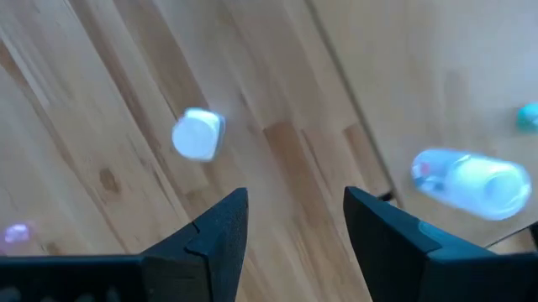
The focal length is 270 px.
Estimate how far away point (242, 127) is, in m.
0.337
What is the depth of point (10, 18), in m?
0.301
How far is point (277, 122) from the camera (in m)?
0.339
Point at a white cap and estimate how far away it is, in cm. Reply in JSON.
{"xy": [198, 128], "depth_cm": 25.2}
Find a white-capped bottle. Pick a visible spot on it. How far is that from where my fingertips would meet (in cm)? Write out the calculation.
Where the fingertips would meet: at (300, 198), depth ≈ 10.9 cm
White-capped bottle: at (477, 183), depth ≈ 14.0 cm
Ahead = object depth − fingertip depth = 14.0 − 10.9 = 3.1 cm
Right of the fingertips ≈ 9.5 cm
Down from the fingertips ≈ -0.2 cm
Straight-line distance = √(ahead² + right² + down²) = √(3.1² + 9.5² + (-0.2)²) = 10.0 cm
